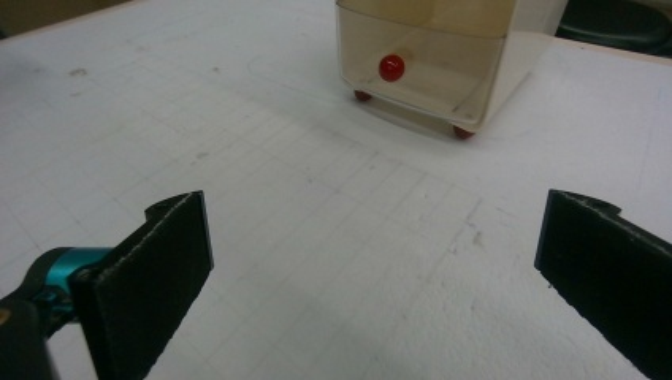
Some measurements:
depth of the surface at (360, 293) = 17 cm
dist the surface at (566, 187) to the chest at (442, 54) = 11 cm
the surface at (595, 56) depth (from camera) = 34 cm
the chest at (442, 54) depth value = 21 cm
range to the surface at (200, 339) = 16 cm
the surface at (252, 181) distance from viewpoint = 23 cm
the surface at (143, 81) depth (from camera) = 35 cm
